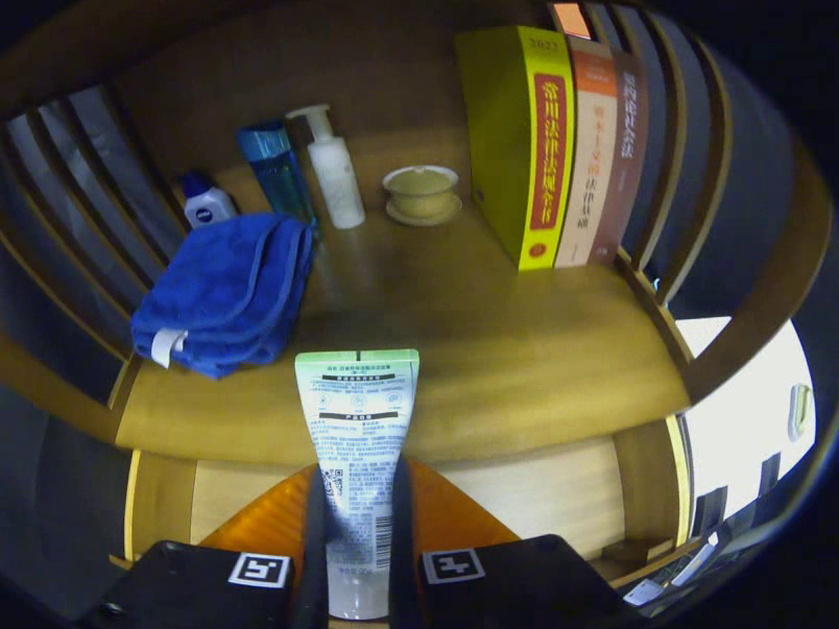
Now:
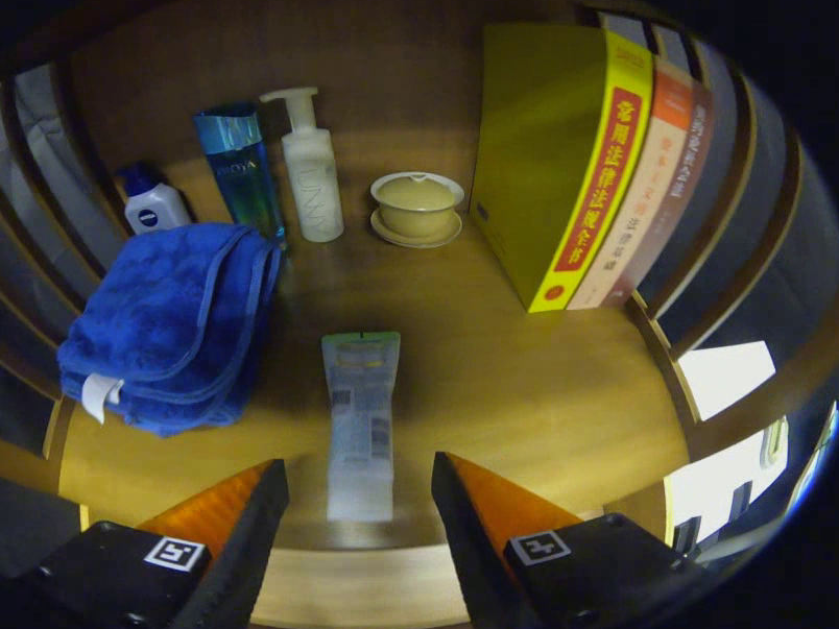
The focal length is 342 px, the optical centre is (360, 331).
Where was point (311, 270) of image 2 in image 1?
[340, 251]
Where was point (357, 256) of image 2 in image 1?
[378, 237]
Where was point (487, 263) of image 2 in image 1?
[486, 235]
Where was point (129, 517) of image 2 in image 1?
[179, 447]
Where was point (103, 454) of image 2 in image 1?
[162, 400]
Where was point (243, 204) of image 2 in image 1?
[282, 201]
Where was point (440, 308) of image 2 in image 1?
[444, 270]
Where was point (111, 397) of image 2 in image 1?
[176, 346]
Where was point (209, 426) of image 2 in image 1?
[254, 363]
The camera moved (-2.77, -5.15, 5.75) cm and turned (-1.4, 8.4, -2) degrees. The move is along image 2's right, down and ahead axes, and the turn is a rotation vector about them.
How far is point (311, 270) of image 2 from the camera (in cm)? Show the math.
In image 1: (340, 251)
Lens distortion: too large to triangulate
Depth ≈ 30.4 cm
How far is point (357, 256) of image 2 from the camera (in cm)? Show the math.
In image 1: (378, 237)
Lens distortion: too large to triangulate
Depth ≈ 31.2 cm
